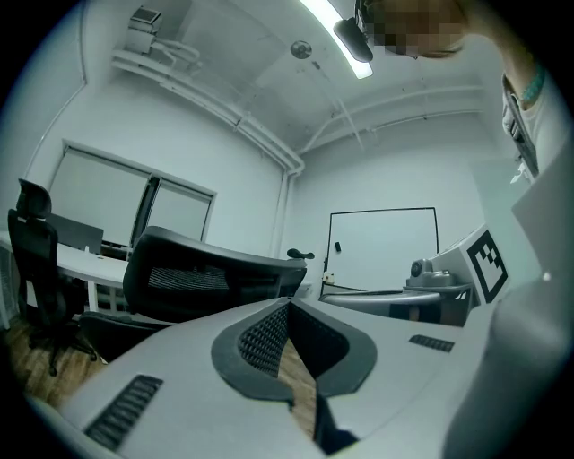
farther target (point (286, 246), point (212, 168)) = point (286, 246)
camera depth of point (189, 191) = 1.46 m
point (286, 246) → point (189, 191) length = 1.67 m
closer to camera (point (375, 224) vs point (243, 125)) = point (375, 224)
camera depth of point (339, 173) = 2.06 m
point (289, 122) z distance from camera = 2.09 m
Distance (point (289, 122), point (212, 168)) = 1.66 m
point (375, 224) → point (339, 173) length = 1.18 m
